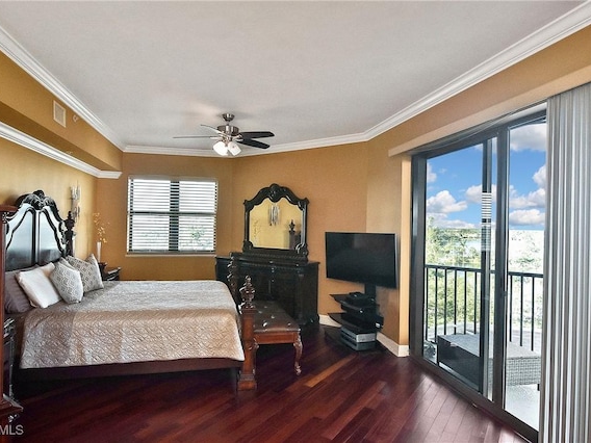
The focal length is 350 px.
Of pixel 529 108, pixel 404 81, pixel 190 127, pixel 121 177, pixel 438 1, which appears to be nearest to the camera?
pixel 438 1

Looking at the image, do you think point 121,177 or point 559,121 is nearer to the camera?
point 559,121

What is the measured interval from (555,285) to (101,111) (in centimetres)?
442

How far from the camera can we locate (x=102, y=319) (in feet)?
9.41

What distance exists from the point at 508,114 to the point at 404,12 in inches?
43.7

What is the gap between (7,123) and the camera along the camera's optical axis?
292 centimetres

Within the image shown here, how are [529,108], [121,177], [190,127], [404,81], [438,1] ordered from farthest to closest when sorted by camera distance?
[121,177]
[190,127]
[404,81]
[529,108]
[438,1]

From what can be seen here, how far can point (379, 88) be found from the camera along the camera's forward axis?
323 cm

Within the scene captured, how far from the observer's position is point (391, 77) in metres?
2.98

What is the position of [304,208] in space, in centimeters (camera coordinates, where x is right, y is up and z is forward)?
(13, 20, 532)

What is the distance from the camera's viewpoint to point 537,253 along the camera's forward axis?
258 centimetres

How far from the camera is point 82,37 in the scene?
7.63 feet

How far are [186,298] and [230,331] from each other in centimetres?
69

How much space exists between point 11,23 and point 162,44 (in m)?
0.89

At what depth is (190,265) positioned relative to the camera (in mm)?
5925

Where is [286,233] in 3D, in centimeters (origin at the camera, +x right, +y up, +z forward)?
(-14, -19, 545)

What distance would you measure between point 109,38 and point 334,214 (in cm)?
352

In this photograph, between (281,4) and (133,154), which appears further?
(133,154)

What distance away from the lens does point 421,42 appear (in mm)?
2402

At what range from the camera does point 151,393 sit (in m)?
2.98

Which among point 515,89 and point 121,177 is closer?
point 515,89

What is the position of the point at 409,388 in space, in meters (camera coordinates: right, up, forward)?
(1.03, -1.52, 3.23)

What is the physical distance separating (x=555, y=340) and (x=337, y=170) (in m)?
3.44
